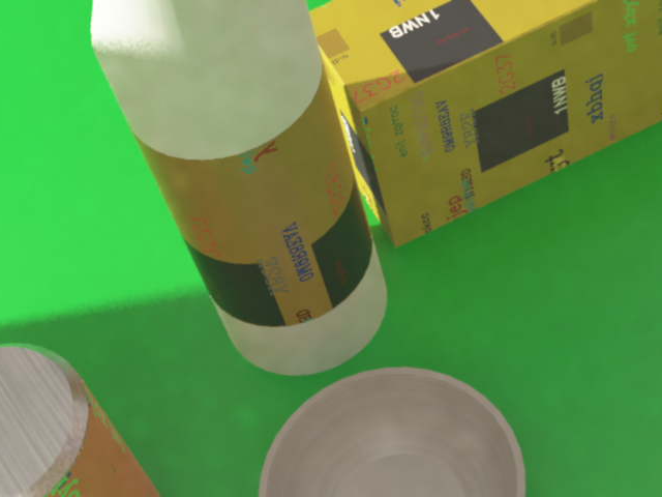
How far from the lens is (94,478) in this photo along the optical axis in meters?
0.461

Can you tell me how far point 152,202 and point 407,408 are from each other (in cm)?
19.1

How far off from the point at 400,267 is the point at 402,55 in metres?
0.105

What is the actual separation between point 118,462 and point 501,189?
22.9 centimetres

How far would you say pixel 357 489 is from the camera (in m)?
0.532

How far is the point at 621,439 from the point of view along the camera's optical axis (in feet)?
1.729

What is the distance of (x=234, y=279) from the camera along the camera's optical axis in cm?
51.9

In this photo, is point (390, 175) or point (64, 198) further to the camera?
point (64, 198)

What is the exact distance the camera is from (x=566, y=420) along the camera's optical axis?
53.7 centimetres

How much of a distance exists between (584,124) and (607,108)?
0.013 metres

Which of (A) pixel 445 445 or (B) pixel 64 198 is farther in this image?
(B) pixel 64 198

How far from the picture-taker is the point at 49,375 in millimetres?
464

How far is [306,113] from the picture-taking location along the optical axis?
463mm

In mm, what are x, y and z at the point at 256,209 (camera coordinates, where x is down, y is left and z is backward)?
(-14, 28, -480)

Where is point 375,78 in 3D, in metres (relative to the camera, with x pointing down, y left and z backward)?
(-0.071, -0.019, -0.539)

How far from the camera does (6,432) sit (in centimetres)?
45.3
